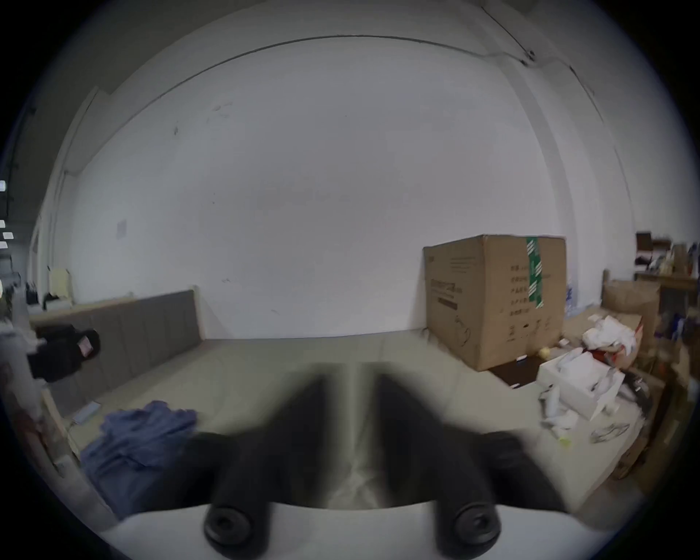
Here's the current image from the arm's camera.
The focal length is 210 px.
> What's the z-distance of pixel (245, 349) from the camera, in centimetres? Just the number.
102.5
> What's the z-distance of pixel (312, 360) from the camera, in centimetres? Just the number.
88.2
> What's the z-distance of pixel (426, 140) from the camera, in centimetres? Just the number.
113.1
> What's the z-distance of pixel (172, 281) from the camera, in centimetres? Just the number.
118.2
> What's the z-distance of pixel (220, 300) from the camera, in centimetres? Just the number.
120.0
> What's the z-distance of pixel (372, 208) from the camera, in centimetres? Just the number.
117.4
